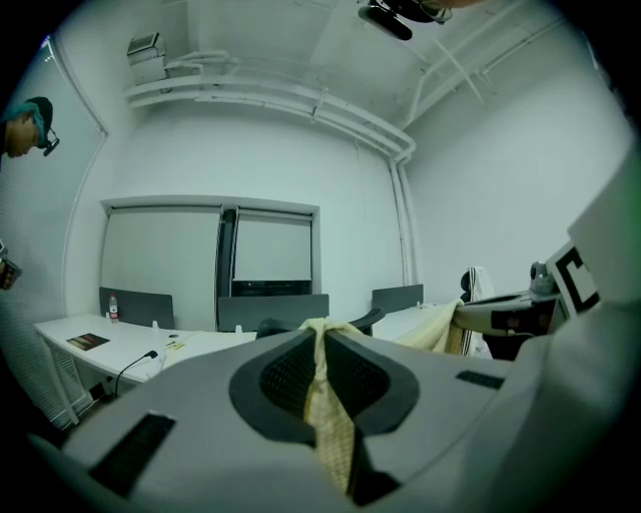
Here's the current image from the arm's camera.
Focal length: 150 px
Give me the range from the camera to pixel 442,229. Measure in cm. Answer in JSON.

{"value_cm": 146.5}

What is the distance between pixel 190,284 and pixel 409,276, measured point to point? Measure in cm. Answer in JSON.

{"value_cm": 212.8}

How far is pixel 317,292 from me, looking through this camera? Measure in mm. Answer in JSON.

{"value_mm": 1284}

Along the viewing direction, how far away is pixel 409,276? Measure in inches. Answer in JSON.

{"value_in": 62.3}

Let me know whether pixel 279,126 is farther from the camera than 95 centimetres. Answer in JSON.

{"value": true}

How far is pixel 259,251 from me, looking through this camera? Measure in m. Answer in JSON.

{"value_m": 1.263}

